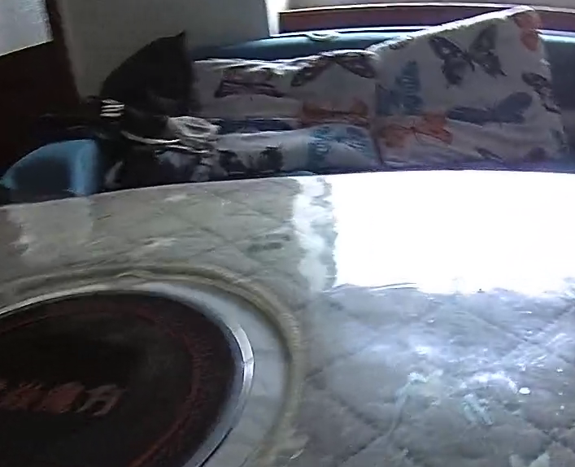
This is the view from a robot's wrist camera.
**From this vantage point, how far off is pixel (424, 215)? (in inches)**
Approximately 18.2 inches.

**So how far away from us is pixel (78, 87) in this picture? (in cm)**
Approximately 225.8 centimetres.

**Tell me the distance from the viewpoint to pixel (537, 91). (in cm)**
Approximately 174.9 centimetres.

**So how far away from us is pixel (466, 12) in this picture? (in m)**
Approximately 2.273 metres.

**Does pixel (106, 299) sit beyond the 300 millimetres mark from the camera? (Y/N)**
Y.

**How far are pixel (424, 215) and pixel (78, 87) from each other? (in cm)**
Approximately 209.6 centimetres.

